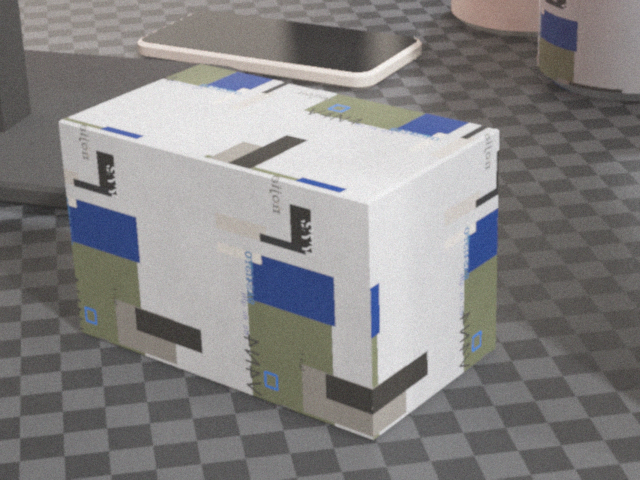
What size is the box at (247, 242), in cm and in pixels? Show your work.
Real size ≈ 14.6 cm
Opposite edges: (67, 203), (495, 297)
Size in the image = √((495 - 67)² + (297 - 203)²) = 438 px
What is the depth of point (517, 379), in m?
0.505
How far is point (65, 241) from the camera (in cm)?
61.6
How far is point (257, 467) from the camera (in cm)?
46.3
